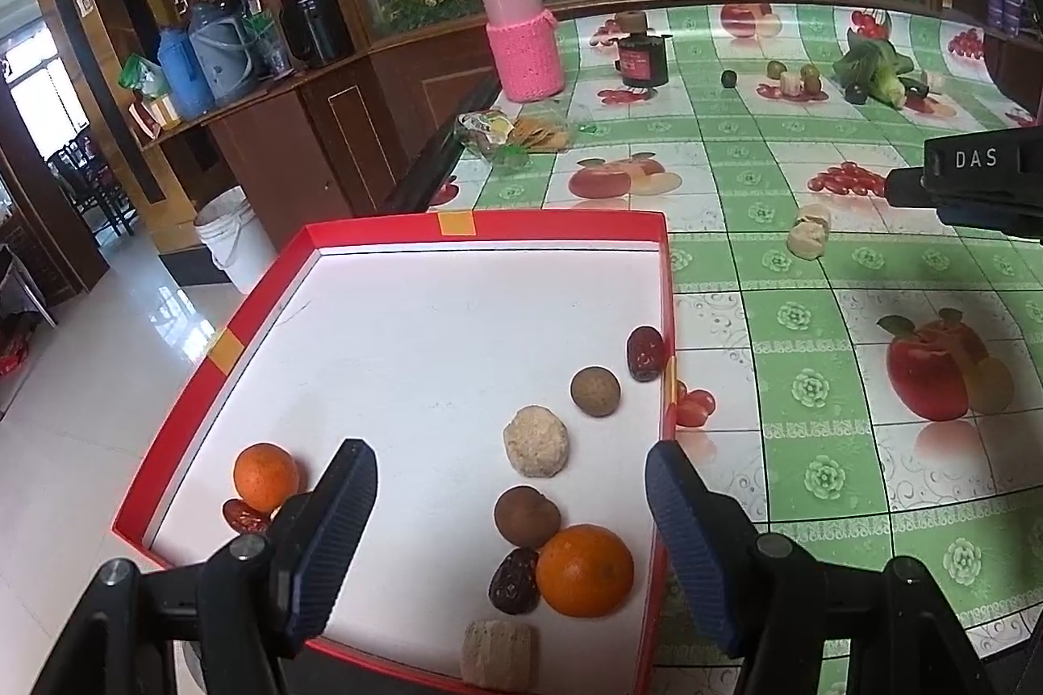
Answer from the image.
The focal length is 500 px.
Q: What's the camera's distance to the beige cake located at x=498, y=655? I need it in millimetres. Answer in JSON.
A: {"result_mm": 137}
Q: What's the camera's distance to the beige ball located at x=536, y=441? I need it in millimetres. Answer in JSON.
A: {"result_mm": 198}
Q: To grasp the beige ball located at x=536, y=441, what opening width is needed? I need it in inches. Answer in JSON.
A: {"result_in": 1}
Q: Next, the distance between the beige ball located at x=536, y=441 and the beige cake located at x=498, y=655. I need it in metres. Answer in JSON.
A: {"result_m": 0.09}
